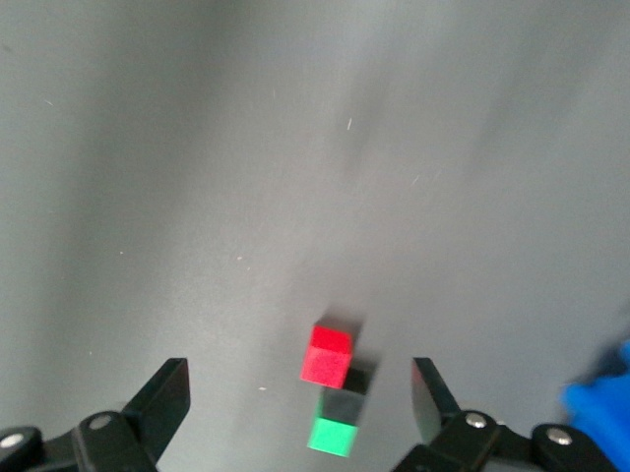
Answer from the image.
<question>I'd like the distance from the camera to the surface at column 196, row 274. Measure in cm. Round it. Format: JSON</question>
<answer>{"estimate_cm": 33}</answer>
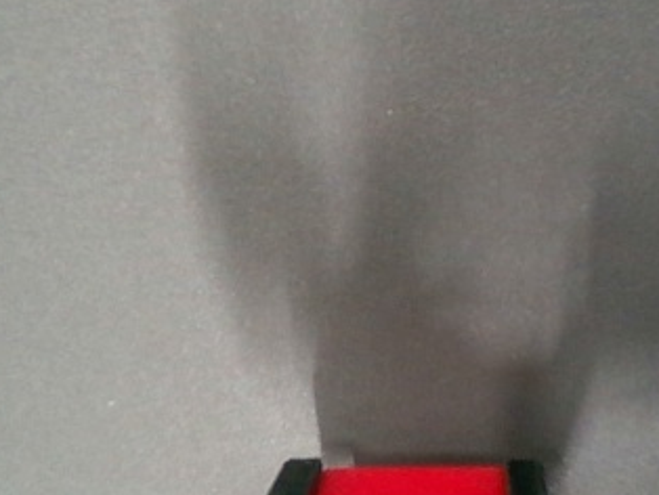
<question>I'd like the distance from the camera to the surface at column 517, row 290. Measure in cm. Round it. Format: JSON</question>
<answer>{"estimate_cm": 15}</answer>
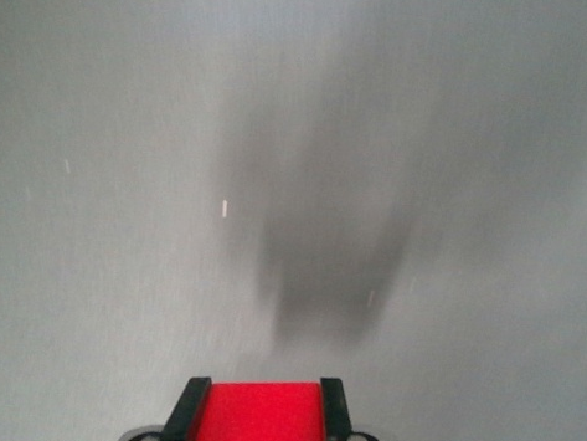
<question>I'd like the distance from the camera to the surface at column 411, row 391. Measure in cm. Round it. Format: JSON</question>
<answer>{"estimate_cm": 20}</answer>
